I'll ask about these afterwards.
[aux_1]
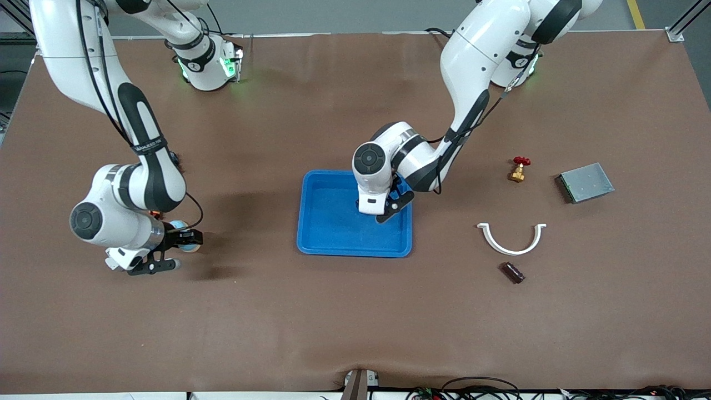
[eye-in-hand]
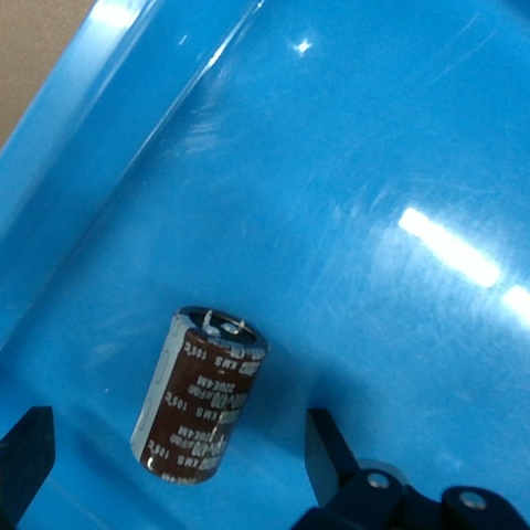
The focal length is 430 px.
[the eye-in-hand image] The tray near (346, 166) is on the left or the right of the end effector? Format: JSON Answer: {"estimate": "right"}
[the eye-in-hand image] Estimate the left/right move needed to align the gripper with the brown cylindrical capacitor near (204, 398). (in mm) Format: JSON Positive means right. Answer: {"right_mm": 10}
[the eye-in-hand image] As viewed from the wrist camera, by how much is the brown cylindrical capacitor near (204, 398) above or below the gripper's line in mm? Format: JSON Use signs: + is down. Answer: {"down_mm": -29}
